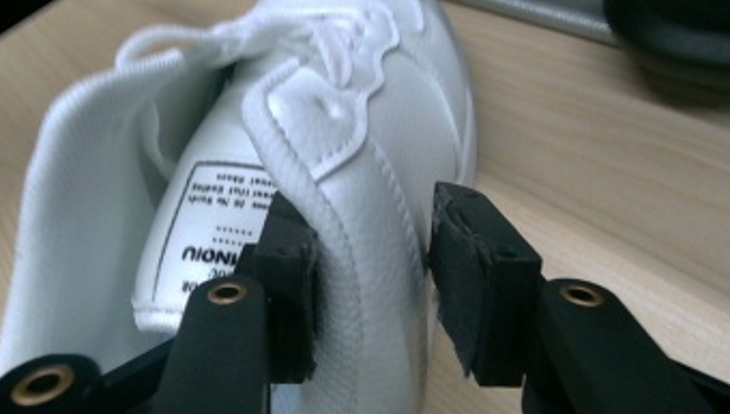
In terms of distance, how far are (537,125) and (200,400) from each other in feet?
0.625

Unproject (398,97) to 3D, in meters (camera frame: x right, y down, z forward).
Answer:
(0.009, -0.030, 0.128)

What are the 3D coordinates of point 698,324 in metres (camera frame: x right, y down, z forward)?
(0.102, 0.036, 0.151)

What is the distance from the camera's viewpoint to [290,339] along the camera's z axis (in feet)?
0.231

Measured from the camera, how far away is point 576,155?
0.193 metres

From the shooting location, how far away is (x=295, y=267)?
0.223 feet

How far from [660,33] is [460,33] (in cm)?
9.9

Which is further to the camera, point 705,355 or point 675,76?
point 675,76

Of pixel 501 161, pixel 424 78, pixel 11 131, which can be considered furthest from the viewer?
pixel 11 131

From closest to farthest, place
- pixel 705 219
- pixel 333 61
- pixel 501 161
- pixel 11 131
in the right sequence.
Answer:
pixel 333 61
pixel 705 219
pixel 501 161
pixel 11 131

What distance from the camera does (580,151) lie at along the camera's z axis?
0.635ft

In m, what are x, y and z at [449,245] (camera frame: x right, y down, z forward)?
(0.015, 0.007, 0.084)

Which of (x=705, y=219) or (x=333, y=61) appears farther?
(x=705, y=219)

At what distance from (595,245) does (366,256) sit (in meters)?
0.120

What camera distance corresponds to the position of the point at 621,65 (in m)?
0.215

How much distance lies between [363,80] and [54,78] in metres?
0.291

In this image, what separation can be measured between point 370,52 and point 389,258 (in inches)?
2.79

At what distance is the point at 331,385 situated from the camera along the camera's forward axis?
0.266 feet

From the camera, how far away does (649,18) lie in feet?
0.585

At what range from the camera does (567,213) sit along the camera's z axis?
17.9 centimetres

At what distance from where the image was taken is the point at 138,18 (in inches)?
13.00

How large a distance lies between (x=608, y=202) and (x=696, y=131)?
0.049 m
